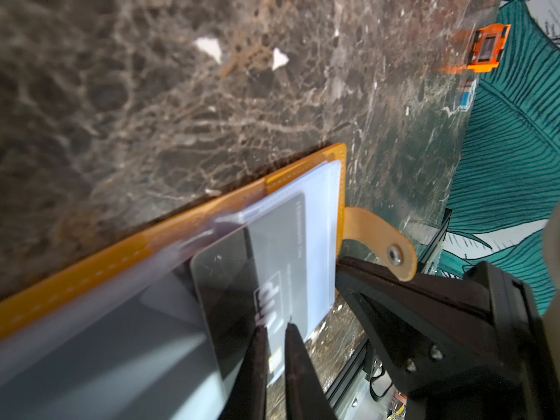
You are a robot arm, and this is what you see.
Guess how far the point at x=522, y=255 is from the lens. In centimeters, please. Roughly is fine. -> About 49 centimeters
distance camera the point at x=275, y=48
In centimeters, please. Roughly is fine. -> About 8 centimeters
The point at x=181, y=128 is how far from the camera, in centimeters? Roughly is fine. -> About 7 centimeters
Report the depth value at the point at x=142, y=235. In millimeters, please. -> About 65 millimeters
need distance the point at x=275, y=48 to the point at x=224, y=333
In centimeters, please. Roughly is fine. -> About 10 centimeters
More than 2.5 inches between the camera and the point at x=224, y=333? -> Yes
